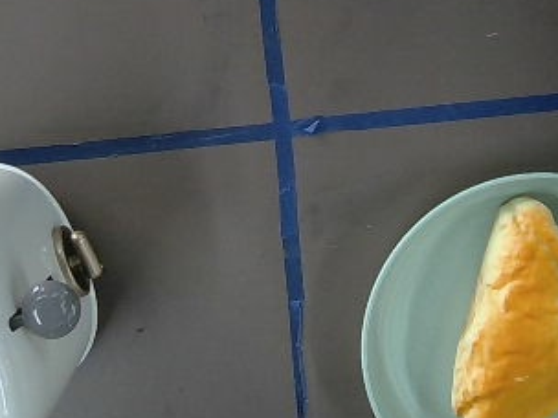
depth at point column 489, row 204: 19.5 inches.
viewer distance to point column 268, row 384: 20.4 inches.
point column 15, row 266 camera depth: 14.8 inches.
camera depth of point column 243, row 224: 19.7 inches.
point column 522, row 129 depth (from camera): 19.6 inches.
viewer distance to point column 540, row 365: 18.7 inches.
